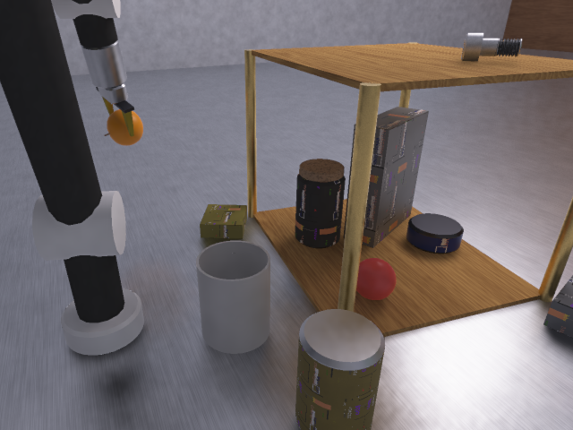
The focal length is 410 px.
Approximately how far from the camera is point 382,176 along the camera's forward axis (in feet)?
2.112

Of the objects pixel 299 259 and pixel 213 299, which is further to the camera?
pixel 299 259

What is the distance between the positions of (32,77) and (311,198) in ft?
1.385

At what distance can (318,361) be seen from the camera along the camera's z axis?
0.343m

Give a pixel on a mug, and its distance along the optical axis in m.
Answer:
[235,300], 0.452 m

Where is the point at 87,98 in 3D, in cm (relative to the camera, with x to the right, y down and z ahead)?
(-93.2, -54.2, 186.1)

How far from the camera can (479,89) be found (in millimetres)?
2099

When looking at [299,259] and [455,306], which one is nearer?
[455,306]

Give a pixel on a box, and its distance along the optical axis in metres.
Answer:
(224,221), 0.727 metres

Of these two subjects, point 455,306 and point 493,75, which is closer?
point 493,75

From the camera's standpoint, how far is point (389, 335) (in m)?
0.526

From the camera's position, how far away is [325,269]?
64.1 centimetres

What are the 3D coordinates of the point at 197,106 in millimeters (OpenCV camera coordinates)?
(-379, -461, 1727)

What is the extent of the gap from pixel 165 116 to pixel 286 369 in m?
1.300

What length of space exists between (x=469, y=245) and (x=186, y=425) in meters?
0.538

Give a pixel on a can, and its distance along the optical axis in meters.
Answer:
(434, 233), 0.680 meters

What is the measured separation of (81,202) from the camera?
400 millimetres

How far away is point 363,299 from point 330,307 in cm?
5.1

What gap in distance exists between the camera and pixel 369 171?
1.306 ft

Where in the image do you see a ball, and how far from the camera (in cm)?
[375, 279], 54.5 cm

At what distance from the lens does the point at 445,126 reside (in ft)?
4.747
